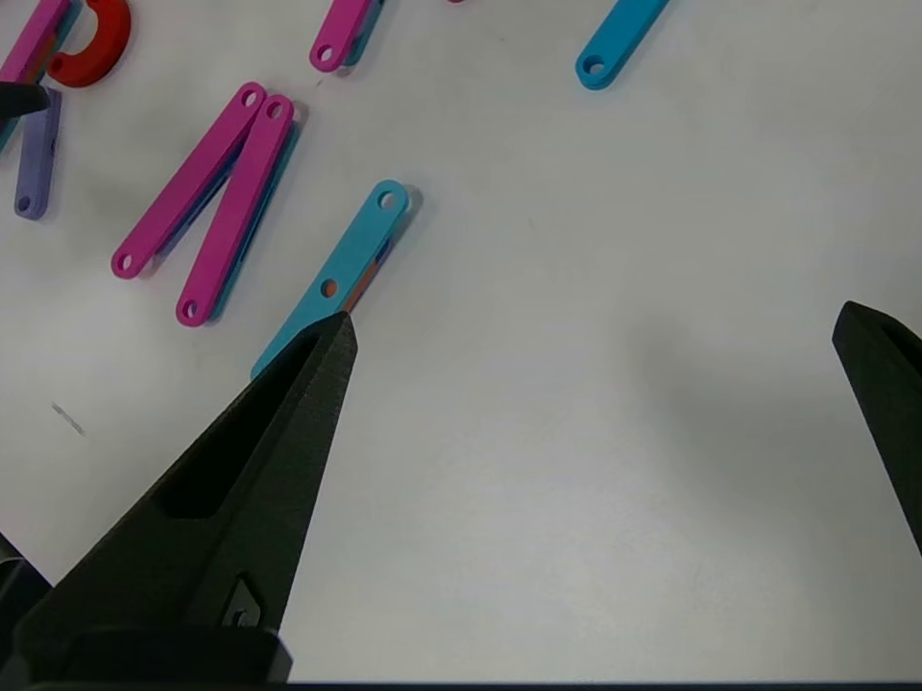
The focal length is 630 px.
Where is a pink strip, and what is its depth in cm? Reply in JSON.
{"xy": [156, 226], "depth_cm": 33.5}
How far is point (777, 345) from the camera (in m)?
0.245
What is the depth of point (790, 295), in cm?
24.7
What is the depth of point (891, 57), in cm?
25.2
